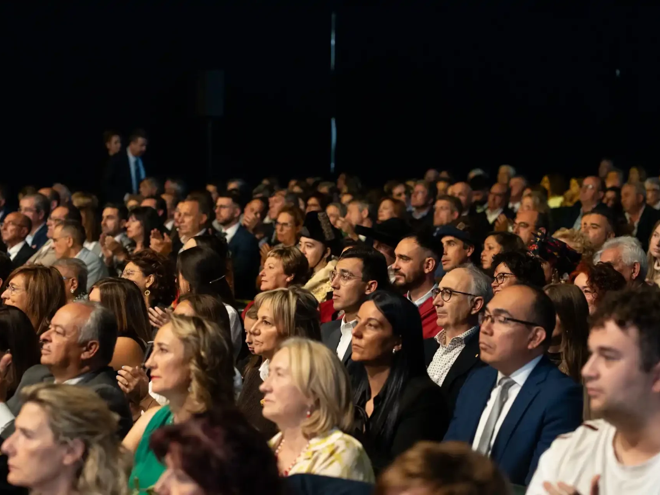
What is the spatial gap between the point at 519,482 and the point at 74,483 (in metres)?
1.35

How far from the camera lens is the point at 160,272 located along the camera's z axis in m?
6.02

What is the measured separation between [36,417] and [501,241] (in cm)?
391

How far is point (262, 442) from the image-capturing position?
2439 millimetres

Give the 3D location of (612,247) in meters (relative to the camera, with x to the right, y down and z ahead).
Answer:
(1.56, 0.00, 6.14)

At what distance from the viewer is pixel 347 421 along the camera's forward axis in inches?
131

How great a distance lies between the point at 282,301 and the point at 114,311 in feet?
2.95

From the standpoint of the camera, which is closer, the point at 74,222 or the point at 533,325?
the point at 533,325

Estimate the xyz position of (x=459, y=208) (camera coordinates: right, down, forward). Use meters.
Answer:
(1.09, -0.33, 9.38)

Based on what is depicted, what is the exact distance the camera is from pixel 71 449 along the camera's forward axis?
2.98m

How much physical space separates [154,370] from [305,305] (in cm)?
98

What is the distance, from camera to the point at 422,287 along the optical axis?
19.1 feet

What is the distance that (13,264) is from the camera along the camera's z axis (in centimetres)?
643

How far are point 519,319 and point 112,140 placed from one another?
10.2 meters

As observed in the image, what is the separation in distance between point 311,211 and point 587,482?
476cm

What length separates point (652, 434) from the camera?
8.17 ft

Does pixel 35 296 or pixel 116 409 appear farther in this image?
pixel 35 296

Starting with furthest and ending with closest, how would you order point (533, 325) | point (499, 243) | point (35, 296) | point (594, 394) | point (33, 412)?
1. point (499, 243)
2. point (35, 296)
3. point (533, 325)
4. point (33, 412)
5. point (594, 394)

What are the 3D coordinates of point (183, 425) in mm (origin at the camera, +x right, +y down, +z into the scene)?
(-322, 389, 2435)

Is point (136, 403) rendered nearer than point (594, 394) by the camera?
No

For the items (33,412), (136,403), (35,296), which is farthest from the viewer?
(35,296)

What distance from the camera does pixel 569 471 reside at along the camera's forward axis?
2.60 m

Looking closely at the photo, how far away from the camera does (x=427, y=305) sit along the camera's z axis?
565 cm
